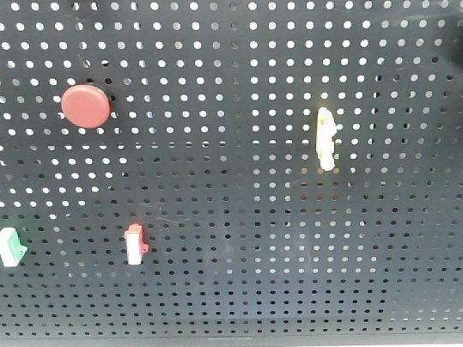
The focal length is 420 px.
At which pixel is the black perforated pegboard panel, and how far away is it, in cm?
(201, 143), 40.0 cm
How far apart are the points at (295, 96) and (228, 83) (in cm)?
6.2
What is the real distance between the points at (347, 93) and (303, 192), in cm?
11.1
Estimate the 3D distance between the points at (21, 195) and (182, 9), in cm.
24.9
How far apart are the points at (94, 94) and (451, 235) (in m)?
0.38
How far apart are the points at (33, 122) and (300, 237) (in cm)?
28.1
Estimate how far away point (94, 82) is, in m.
0.37
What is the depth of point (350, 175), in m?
0.42
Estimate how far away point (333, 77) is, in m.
0.37
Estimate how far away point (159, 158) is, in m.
0.40
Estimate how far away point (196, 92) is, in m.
0.38
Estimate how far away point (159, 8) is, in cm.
34.6
